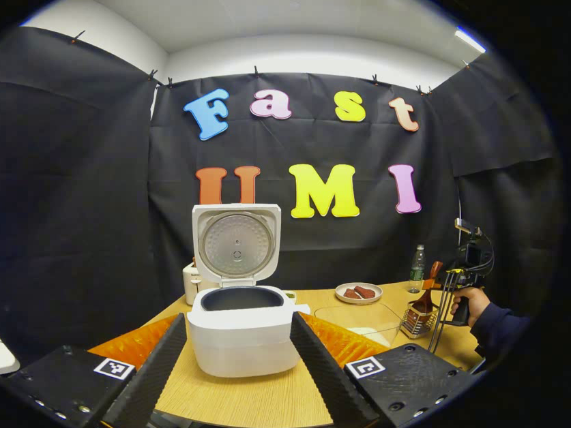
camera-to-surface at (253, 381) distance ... 11.7 inches
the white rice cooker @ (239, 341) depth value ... 11.0 inches
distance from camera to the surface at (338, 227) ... 38.8 inches
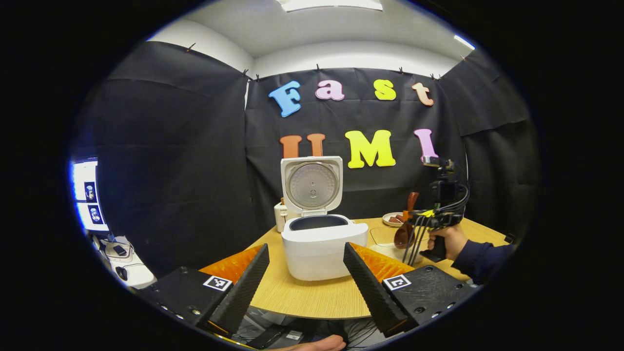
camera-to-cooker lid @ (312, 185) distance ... 21.8 inches
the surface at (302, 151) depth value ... 39.9 inches
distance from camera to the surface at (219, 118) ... 30.4 inches
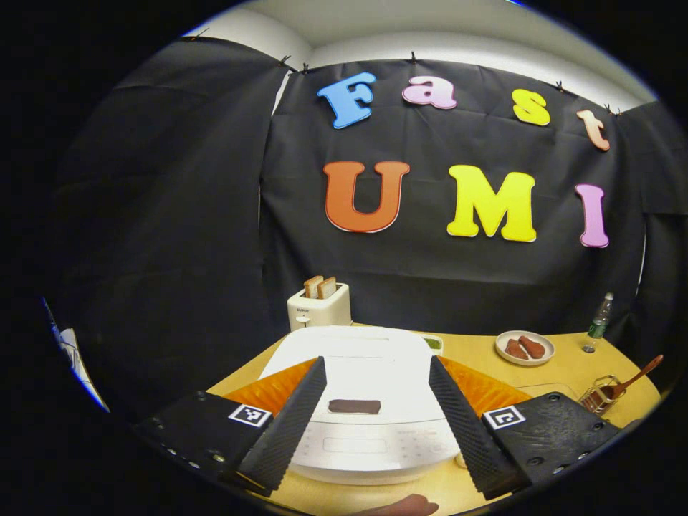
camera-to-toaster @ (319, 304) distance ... 20.0 inches
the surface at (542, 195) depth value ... 21.2 inches
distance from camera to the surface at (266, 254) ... 33.3 inches
